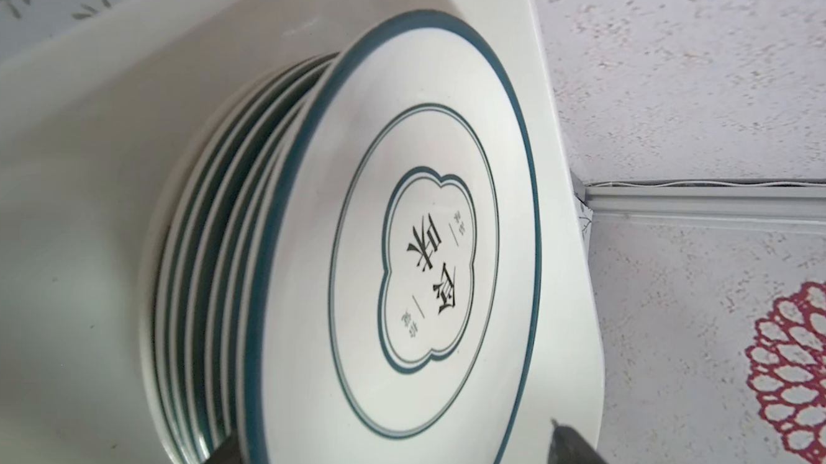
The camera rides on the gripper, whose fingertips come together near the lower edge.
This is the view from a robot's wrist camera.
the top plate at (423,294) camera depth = 16.1 centimetres
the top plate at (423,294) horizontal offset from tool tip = 0.5 centimetres right
